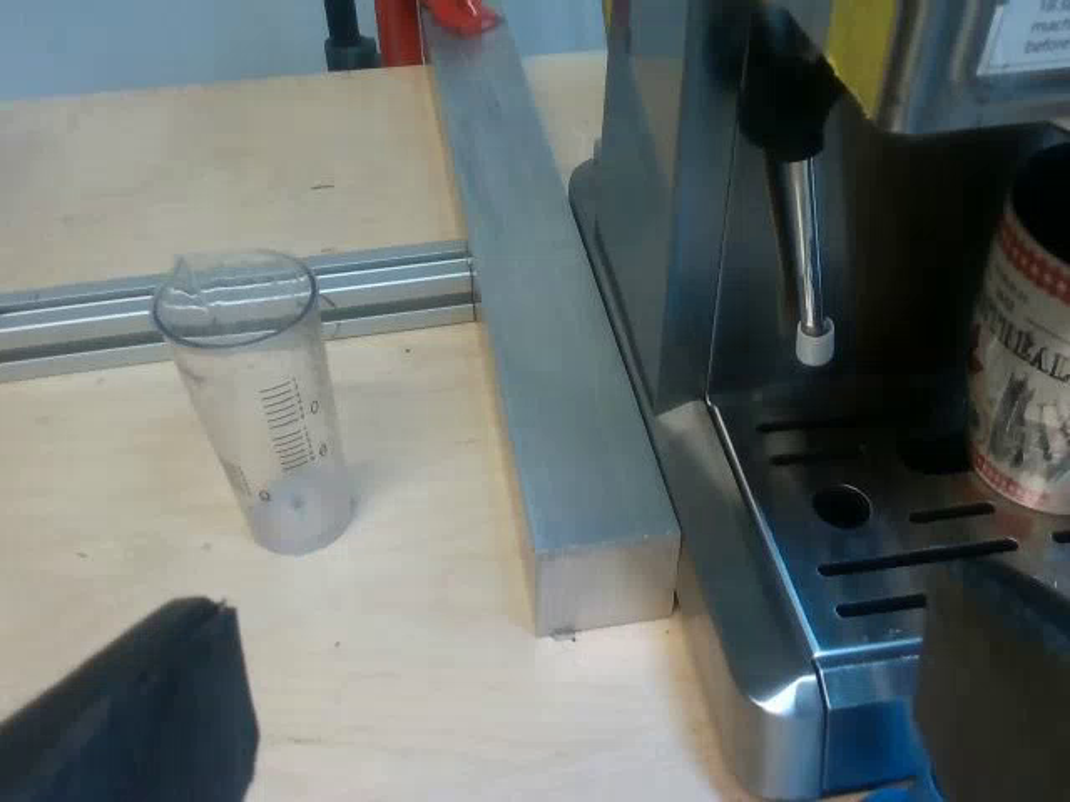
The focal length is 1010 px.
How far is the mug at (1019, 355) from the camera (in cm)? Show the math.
Real size ≈ 10.7 cm
Endpoints: (1019, 169), (1019, 505)
Size in pixels = 505 - 169 = 336 px
Distance = focal length * real size / size in pixels = 1010 * 10.7 / 336 = 32.2 cm
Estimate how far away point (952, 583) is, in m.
0.108
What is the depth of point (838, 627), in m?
0.299
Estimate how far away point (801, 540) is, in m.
0.325
